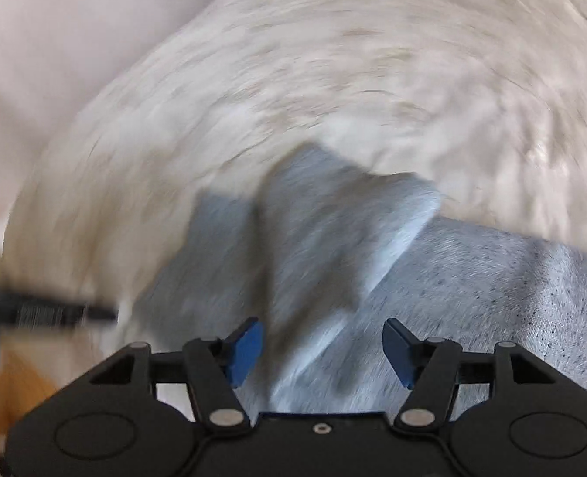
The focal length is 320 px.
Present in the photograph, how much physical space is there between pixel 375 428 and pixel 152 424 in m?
0.044

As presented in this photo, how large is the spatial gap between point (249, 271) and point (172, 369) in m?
0.155

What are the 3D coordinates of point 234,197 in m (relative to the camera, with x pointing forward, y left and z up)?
(0.280, 0.052, 0.036)

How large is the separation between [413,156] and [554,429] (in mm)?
227

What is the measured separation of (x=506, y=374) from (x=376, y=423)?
0.039 m

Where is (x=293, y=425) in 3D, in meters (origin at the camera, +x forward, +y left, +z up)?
(0.056, 0.001, -0.036)

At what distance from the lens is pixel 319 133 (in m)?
0.279

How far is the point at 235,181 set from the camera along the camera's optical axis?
11.34 inches

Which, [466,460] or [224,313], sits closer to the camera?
[466,460]

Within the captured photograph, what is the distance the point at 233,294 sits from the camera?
0.782 feet

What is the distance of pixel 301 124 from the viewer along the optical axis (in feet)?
0.964

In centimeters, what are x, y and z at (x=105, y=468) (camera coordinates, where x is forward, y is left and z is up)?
(3.8, 3.4, -3.8)

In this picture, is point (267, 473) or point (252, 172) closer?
point (267, 473)

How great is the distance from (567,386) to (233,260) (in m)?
0.230

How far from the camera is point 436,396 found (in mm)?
60

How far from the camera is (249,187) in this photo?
279 mm

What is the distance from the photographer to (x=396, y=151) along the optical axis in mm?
245

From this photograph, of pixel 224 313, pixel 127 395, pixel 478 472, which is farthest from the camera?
pixel 224 313

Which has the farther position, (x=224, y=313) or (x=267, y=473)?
(x=224, y=313)

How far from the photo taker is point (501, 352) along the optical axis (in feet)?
0.251

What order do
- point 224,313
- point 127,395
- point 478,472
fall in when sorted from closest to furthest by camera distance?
point 478,472
point 127,395
point 224,313

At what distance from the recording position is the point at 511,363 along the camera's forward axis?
0.243 feet
